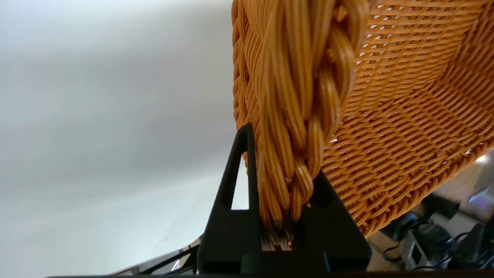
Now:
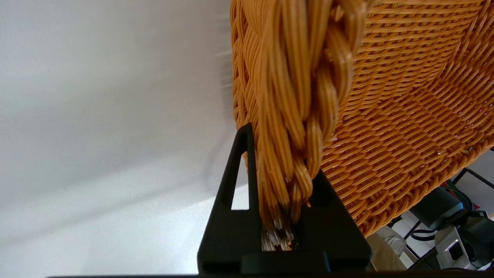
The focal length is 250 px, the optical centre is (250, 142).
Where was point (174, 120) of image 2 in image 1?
[194, 88]
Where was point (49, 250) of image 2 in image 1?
[104, 169]
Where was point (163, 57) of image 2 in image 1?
[194, 51]
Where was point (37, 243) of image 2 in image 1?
[101, 160]
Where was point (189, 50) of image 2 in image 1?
[206, 49]
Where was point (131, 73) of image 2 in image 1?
[178, 56]
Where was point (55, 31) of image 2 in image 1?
[152, 30]
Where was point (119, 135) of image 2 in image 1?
[164, 91]
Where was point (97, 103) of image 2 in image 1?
[159, 69]
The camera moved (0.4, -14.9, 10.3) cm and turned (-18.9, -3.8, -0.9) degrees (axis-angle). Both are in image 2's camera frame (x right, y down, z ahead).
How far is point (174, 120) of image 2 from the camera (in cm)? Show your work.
In image 1: (194, 88)
Lens distortion: small
Corrected for the turn = (194, 88) rotated by (18.9, 3.8, 0.9) degrees = (206, -8)
Parallax in y = -8 − 120 = -128 px
Pixels from centre = -8 − 142 = -150 px
Depth = (focal length × move down − pixels from centre × move ahead) / parallax = (250 × (-14.9) − (-150) × 10.3) / (-128) = (-3725 − (-1545)) / (-128) = -2180 / (-128) = 17.0 cm
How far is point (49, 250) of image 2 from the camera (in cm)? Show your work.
In image 1: (104, 169)
Lens distortion: small
Corrected for the turn = (104, 169) rotated by (18.9, 3.8, 0.9) degrees = (123, 84)
Parallax in y = 84 − 250 = -166 px
Pixels from centre = 84 − 142 = -58 px
Depth = (focal length × move down − pixels from centre × move ahead) / parallax = (250 × (-14.9) − (-58) × 10.3) / (-166) = (-3725 − (-597.4)) / (-166) = -3127.6 / (-166) = 18.8 cm
